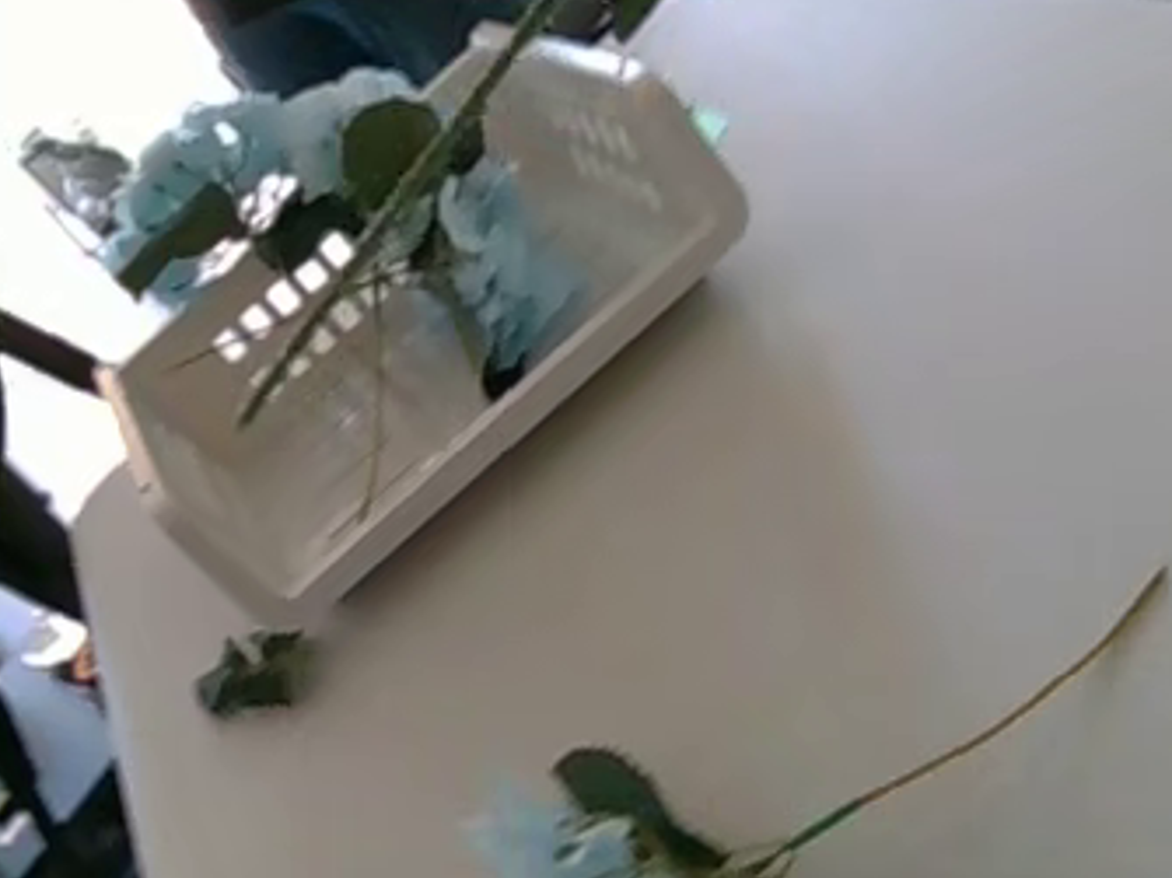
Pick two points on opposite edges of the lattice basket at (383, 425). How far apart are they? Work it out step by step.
Actual span ≈ 36.2 cm
Opposite edges: (170, 534), (670, 91)
Apparent span = √((670 - 170)² + (534 - 91)²) = 668 px
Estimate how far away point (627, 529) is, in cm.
69.1
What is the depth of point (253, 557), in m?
0.78
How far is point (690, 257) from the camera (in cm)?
75.8
